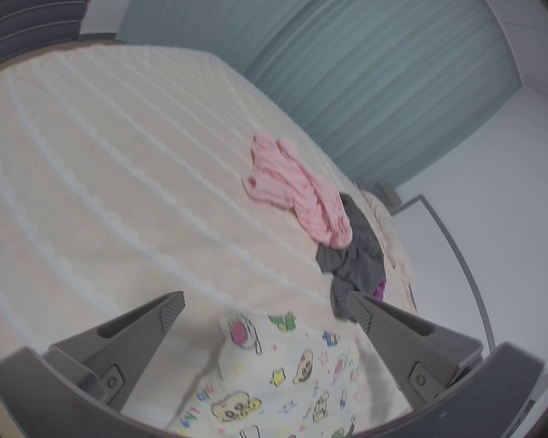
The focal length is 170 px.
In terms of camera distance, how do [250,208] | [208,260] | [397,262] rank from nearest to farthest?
[208,260]
[250,208]
[397,262]

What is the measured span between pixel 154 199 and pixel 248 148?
0.308 metres

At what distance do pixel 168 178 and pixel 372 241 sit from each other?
1.794ft

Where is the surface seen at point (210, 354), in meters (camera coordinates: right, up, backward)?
(-0.070, -0.155, -0.160)

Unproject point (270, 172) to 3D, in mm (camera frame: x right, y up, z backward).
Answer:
(-7, 107, -389)

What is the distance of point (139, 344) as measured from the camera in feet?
0.157

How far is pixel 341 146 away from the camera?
1.469 m

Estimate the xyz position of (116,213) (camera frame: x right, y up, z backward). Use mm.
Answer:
(-186, 5, -158)

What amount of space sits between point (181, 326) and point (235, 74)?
3.915 ft

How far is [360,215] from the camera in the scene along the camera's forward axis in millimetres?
572

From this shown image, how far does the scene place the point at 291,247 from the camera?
36.4 centimetres

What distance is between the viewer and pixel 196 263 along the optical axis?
0.208m

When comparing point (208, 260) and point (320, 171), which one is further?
point (320, 171)

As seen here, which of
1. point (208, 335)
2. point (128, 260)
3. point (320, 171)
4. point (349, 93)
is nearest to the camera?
point (128, 260)

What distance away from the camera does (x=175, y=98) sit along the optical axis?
1.103 feet

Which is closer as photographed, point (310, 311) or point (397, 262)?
point (310, 311)

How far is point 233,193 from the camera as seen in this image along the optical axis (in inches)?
12.69

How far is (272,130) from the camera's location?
664 millimetres

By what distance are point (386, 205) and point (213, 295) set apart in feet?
6.056

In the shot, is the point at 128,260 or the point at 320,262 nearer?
the point at 128,260

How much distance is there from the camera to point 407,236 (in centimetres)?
125.0

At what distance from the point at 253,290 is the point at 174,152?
10.44 inches

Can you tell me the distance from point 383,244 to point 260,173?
96.3 centimetres
